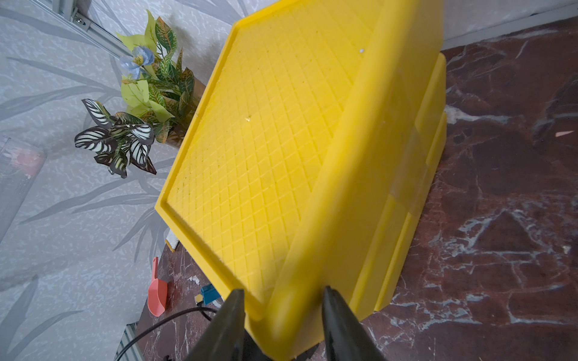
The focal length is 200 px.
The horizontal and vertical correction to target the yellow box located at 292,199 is zero centimetres right and three centimetres up.
